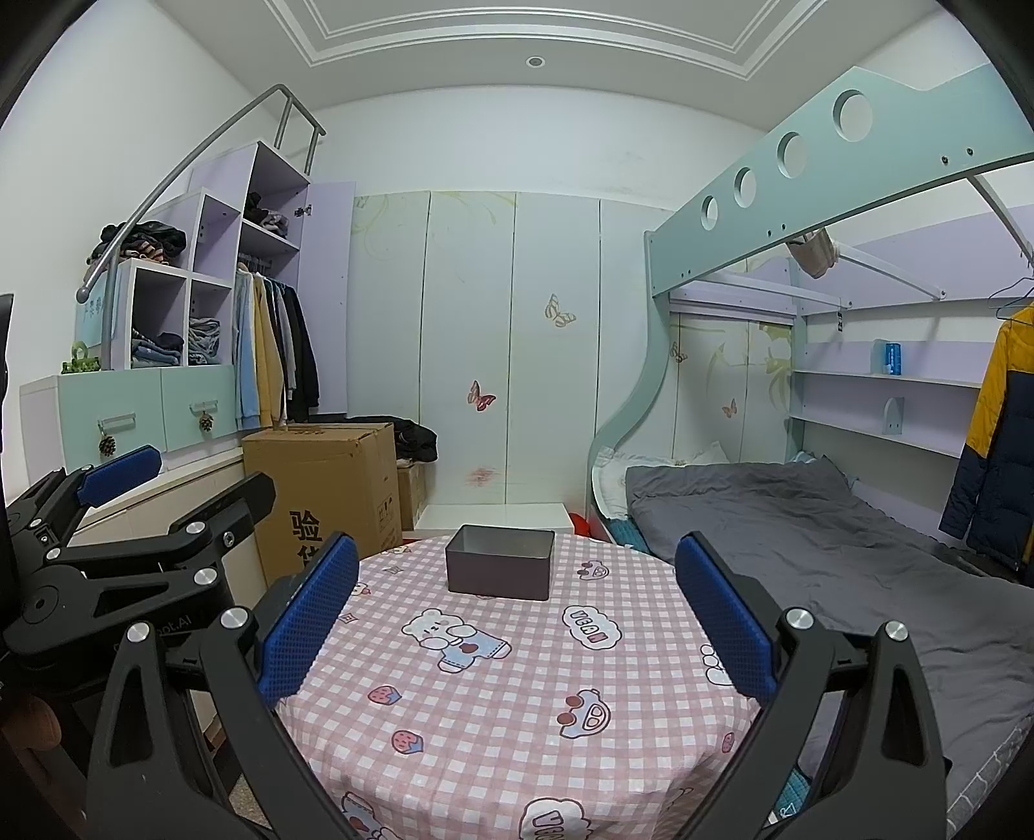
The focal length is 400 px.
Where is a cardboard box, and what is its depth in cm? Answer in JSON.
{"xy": [411, 470], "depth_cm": 149.2}
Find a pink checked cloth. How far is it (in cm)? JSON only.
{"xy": [572, 716], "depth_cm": 28.9}
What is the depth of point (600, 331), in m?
1.721
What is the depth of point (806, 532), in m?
0.993
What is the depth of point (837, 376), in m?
1.418
